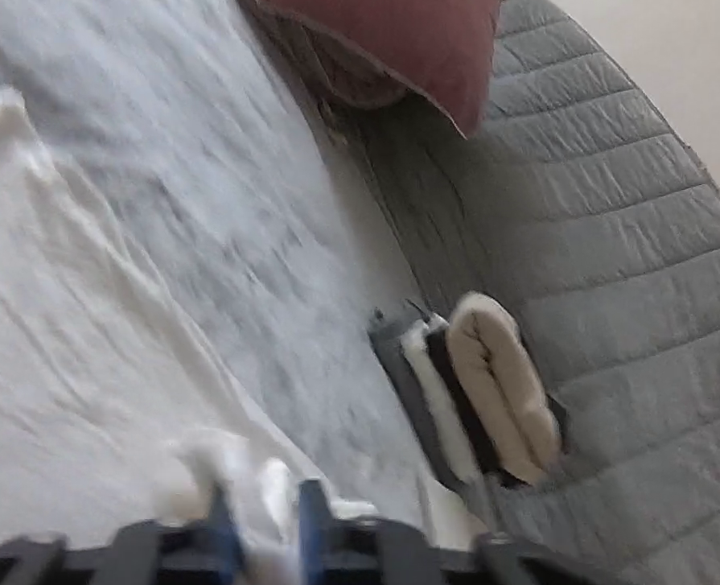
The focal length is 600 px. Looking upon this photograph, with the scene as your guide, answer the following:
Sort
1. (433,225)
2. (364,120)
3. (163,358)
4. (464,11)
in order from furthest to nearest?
(364,120) > (433,225) > (464,11) > (163,358)

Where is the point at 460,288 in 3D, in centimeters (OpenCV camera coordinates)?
(16.5, -0.8, 97.9)

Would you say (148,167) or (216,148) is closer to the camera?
(148,167)

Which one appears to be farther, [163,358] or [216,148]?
[216,148]

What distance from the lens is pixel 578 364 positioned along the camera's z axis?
84.7 centimetres

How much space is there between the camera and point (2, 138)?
0.167 metres

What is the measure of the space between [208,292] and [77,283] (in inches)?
4.08

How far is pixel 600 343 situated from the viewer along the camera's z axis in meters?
0.865

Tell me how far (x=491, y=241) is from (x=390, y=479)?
2.104 ft

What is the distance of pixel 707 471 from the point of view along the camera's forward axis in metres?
0.751

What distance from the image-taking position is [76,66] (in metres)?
0.261

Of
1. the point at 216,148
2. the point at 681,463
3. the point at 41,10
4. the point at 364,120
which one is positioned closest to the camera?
the point at 41,10

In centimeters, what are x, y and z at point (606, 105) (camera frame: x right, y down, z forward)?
(52.0, -39.4, 114.2)

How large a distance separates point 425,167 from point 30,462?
1049 millimetres

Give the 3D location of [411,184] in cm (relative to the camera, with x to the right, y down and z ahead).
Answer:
(9.8, -19.9, 110.3)

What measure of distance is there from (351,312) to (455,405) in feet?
0.456

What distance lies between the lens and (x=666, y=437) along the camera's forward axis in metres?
0.783

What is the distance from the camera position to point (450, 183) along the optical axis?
3.548ft

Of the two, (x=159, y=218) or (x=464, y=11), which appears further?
(x=464, y=11)

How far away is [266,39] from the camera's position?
97.3 centimetres

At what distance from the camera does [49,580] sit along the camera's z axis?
0.072 m

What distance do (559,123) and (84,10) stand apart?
1019mm

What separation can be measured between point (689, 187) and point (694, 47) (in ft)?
1.617
